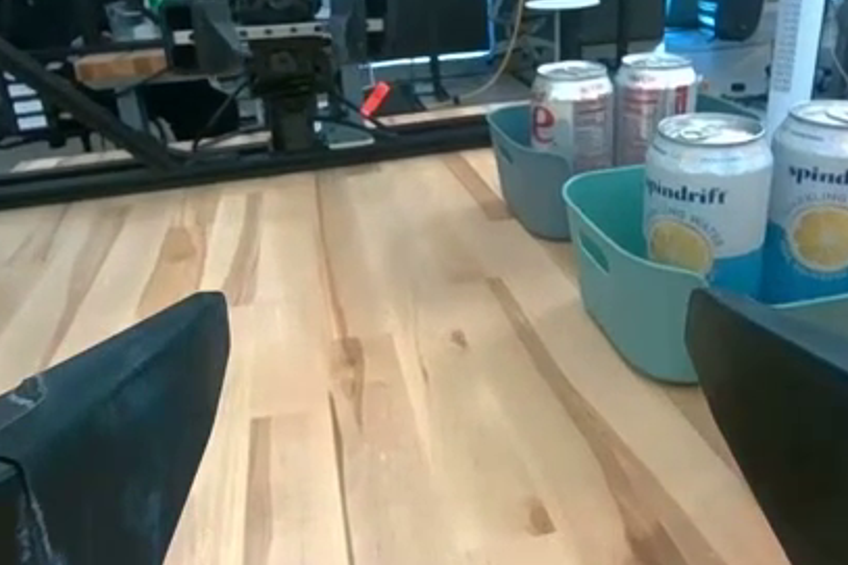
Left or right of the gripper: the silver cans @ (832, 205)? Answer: Right
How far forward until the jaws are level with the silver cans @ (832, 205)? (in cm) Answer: 24.4 cm
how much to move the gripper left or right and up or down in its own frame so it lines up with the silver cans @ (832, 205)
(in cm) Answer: 21.5 cm right; 6.8 cm down
